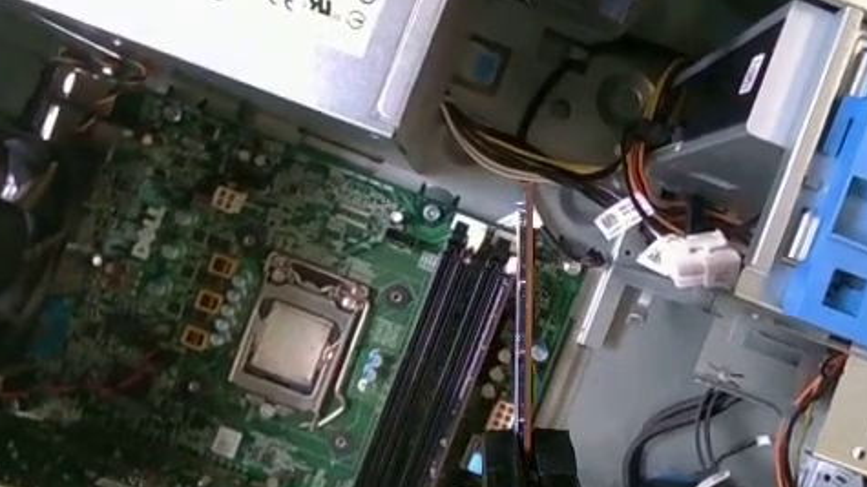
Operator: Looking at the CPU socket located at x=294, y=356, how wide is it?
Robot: 0.05 metres.
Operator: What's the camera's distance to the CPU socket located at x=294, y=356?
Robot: 0.34 metres.
